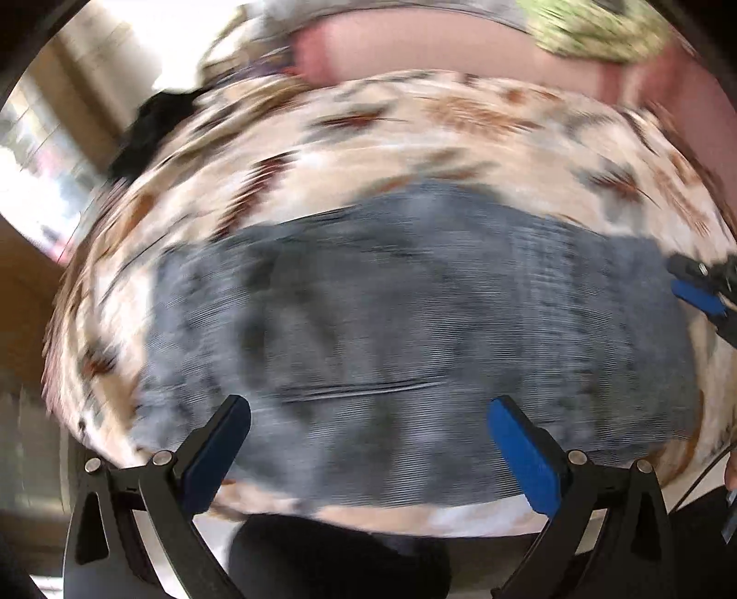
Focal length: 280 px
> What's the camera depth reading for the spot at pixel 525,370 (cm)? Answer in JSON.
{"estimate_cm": 14.6}
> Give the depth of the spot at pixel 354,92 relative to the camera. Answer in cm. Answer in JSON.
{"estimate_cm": 38.7}
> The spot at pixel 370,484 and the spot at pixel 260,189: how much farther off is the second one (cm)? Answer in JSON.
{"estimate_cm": 16.3}
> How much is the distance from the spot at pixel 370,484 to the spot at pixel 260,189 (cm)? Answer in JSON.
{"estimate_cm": 31.0}
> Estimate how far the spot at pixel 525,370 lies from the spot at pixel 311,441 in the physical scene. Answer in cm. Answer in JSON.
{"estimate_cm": 12.8}
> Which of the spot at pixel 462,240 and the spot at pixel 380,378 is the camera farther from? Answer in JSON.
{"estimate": "spot at pixel 462,240"}
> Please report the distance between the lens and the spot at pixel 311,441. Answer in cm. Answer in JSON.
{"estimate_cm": 13.8}
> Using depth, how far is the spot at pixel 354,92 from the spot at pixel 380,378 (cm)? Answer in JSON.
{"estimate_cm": 49.4}
